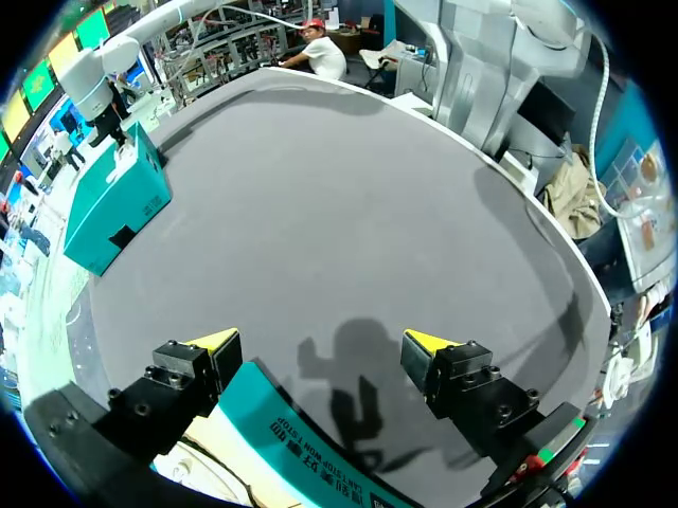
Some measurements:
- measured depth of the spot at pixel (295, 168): 41 centimetres
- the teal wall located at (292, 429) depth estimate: 19 centimetres
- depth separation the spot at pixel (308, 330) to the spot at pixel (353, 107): 23 centimetres
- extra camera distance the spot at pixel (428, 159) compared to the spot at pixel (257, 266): 9 centimetres
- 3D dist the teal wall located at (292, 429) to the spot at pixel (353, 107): 68 centimetres
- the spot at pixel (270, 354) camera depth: 27 centimetres
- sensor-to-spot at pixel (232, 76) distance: 198 centimetres
